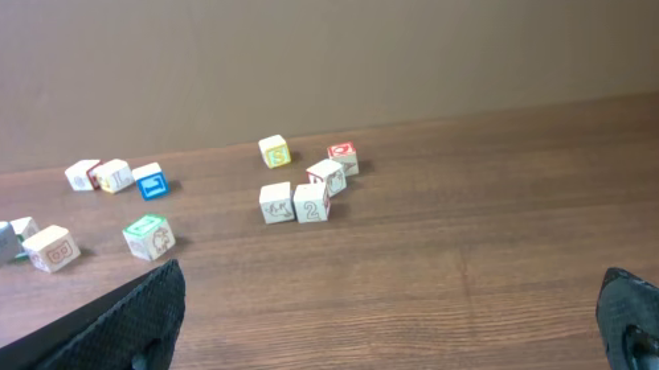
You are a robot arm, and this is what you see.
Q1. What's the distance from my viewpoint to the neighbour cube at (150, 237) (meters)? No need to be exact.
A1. approximately 0.41 m

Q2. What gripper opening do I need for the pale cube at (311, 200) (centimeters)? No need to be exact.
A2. approximately 4 cm

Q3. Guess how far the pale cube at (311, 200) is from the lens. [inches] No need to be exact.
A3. approximately 17 in

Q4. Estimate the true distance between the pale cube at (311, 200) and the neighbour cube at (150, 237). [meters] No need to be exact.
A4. approximately 0.16 m

